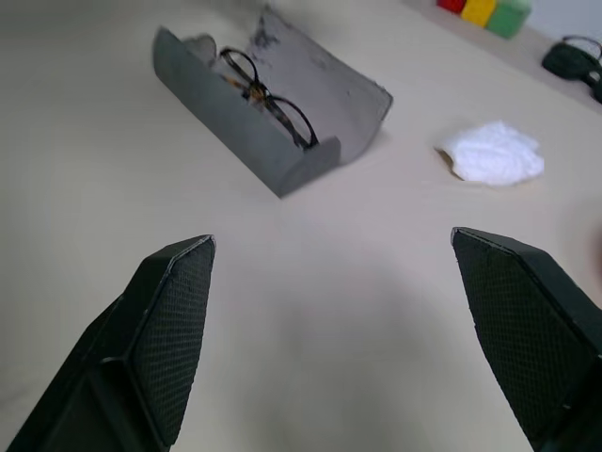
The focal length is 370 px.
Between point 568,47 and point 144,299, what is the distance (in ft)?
2.117

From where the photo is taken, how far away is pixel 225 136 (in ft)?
0.853

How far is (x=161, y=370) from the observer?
0.066m

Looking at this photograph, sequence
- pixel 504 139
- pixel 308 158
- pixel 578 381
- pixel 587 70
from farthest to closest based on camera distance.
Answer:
pixel 587 70, pixel 504 139, pixel 308 158, pixel 578 381

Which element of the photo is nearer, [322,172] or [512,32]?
[322,172]

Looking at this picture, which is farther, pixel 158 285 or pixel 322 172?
pixel 322 172

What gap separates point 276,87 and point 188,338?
0.917 ft

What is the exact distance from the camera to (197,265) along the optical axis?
87 mm

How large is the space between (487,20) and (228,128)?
19.98 inches

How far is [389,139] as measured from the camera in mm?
310

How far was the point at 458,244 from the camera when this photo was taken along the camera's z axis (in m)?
0.099

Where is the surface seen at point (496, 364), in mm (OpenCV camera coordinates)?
(43, 30, 80)

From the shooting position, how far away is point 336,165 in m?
0.274

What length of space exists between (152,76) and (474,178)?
0.901 feet

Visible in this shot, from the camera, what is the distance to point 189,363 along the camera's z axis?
8.0cm

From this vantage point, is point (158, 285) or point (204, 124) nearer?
point (158, 285)

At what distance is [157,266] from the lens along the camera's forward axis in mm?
73

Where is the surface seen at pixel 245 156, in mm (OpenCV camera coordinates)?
(-35, -46, 252)

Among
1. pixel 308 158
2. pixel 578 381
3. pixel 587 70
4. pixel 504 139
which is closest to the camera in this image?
pixel 578 381

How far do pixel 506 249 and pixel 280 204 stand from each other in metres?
0.171

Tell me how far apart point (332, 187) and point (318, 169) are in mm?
17

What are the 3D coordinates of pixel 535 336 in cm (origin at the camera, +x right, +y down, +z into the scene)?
(4.3, 2.0, 6.7)

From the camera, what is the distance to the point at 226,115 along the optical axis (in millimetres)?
251
